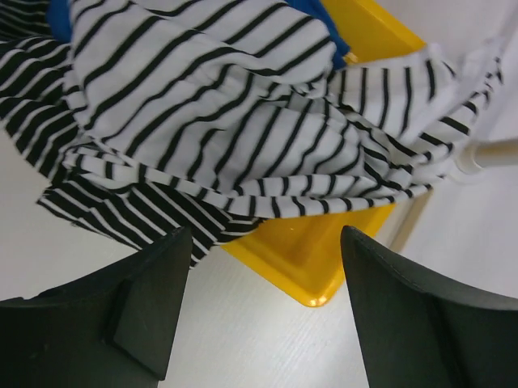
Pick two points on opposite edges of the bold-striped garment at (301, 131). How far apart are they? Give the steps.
Physical size ≈ 32.8 cm
Edges: (7, 131), (469, 131)
Apparent size = 469 - 7 = 462 px
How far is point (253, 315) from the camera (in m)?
0.324
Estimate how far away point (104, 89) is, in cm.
19.1
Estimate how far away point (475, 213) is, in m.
0.345
